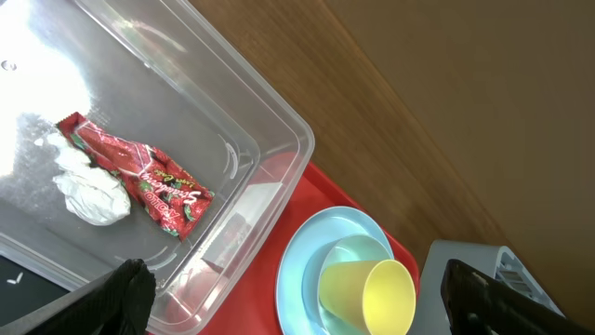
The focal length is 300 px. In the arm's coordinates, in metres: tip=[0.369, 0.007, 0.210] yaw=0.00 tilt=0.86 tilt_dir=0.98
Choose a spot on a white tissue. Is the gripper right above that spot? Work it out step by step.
White tissue: pixel (98, 200)
Going straight down, the gripper lands at: (166, 250)
Offset right in the picture ≈ -0.058 m
Offset up in the picture ≈ 0.038 m
Picture right, in the arm's axes = (cos(yaw), sin(yaw)) = (cos(0.00), sin(0.00)) = (1.000, 0.000)
Picture up, in the arm's axes = (-sin(yaw), cos(yaw)) = (0.000, 1.000)
Move = offset right × picture right + offset up × picture up = -0.058 × (1.000, 0.000) + 0.038 × (0.000, 1.000) = (-0.058, 0.038) m
Goal = tip + move = (0.369, 0.007) + (-0.058, 0.038) = (0.311, 0.045) m
Distance to move = √((-0.058)² + 0.038²) = 0.069 m
Lined up (within 0.02 m)? 0.069 ≥ 0.02, so no
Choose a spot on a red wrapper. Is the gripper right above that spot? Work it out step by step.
Red wrapper: pixel (174, 199)
Going straight down, the gripper lands at: (166, 250)
Offset right in the picture ≈ 0.000 m
Offset up in the picture ≈ 0.046 m
Picture right, in the arm's axes = (cos(yaw), sin(yaw)) = (cos(0.00), sin(0.00)) = (1.000, 0.000)
Picture up, in the arm's axes = (-sin(yaw), cos(yaw)) = (0.000, 1.000)
Move = offset right × picture right + offset up × picture up = 0.000 × (1.000, 0.000) + 0.046 × (0.000, 1.000) = (0.000, 0.046) m
Goal = tip + move = (0.369, 0.007) + (0.000, 0.046) = (0.369, 0.053) m
Distance to move = √(0.000² + 0.046²) = 0.046 m
Lined up (within 0.02 m)? 0.046 ≥ 0.02, so no
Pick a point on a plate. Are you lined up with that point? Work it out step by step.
Plate: pixel (337, 222)
Going straight down, the gripper lands at: (166, 250)
Offset right in the picture ≈ 0.200 m
Offset up in the picture ≈ 0.032 m
Picture right, in the arm's axes = (cos(yaw), sin(yaw)) = (cos(0.00), sin(0.00)) = (1.000, 0.000)
Picture up, in the arm's axes = (-sin(yaw), cos(yaw)) = (0.000, 1.000)
Move = offset right × picture right + offset up × picture up = 0.200 × (1.000, 0.000) + 0.032 × (0.000, 1.000) = (0.200, 0.032) m
Goal = tip + move = (0.369, 0.007) + (0.200, 0.032) = (0.569, 0.039) m
Distance to move = √(0.200² + 0.032²) = 0.203 m
Lined up (within 0.02 m)? 0.203 ≥ 0.02, so no
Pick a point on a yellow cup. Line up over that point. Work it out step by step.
Yellow cup: pixel (366, 288)
Going straight down, the gripper lands at: (166, 250)
Offset right in the picture ≈ 0.159 m
Offset up in the picture ≈ -0.032 m
Picture right, in the arm's axes = (cos(yaw), sin(yaw)) = (cos(0.00), sin(0.00)) = (1.000, 0.000)
Picture up, in the arm's axes = (-sin(yaw), cos(yaw)) = (0.000, 1.000)
Move = offset right × picture right + offset up × picture up = 0.159 × (1.000, 0.000) + (-0.032) × (0.000, 1.000) = (0.159, -0.032) m
Goal = tip + move = (0.369, 0.007) + (0.159, -0.032) = (0.528, -0.025) m
Distance to move = √(0.159² + (-0.032)²) = 0.162 m
Lined up before the move (within 0.02 m)? 0.162 ≥ 0.02, so no
